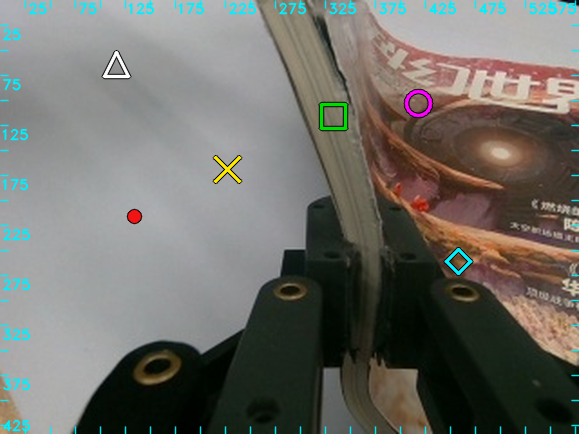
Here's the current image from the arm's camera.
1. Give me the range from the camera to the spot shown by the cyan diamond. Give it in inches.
About 6.2 inches.
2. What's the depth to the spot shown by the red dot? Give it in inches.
About 7.4 inches.
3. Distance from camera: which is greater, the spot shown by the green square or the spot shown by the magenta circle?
The spot shown by the magenta circle.
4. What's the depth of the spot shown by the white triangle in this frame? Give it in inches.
About 11.2 inches.
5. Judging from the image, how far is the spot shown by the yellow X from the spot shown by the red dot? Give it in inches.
About 1.9 inches.
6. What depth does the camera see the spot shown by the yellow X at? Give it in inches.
About 8.0 inches.
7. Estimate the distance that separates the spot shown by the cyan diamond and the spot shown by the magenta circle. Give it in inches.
About 4.4 inches.
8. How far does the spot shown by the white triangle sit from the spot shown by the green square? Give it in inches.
About 10.4 inches.
